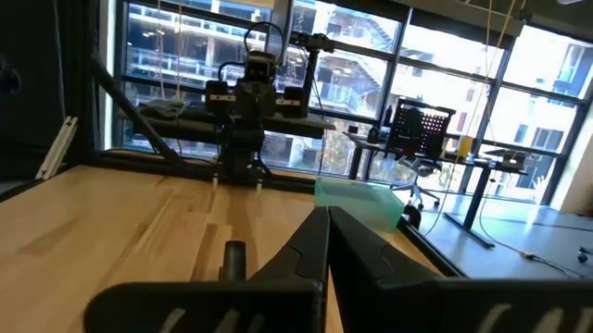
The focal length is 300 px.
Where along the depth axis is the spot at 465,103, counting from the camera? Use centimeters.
401cm
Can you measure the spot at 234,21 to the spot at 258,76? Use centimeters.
305cm
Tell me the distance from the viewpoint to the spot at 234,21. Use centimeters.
324cm
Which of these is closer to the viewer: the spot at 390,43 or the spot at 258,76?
The spot at 258,76
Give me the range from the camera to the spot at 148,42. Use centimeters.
320cm
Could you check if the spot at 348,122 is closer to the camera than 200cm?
Nope
